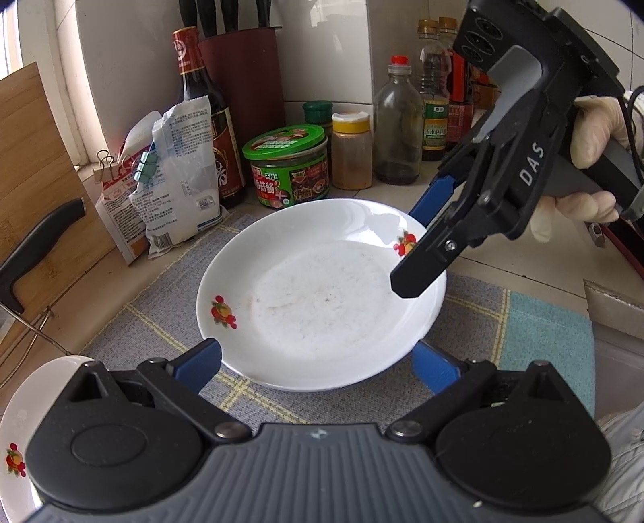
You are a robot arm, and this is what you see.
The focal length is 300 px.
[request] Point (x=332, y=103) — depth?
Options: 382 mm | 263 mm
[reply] 382 mm
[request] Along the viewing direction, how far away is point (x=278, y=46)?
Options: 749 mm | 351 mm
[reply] 351 mm
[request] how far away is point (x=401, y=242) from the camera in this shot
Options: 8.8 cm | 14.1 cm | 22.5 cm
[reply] 22.5 cm
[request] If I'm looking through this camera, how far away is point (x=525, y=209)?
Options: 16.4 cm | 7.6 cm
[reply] 7.6 cm
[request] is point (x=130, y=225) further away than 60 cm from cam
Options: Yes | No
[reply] No
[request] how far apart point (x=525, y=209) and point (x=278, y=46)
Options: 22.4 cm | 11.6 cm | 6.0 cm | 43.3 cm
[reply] 43.3 cm
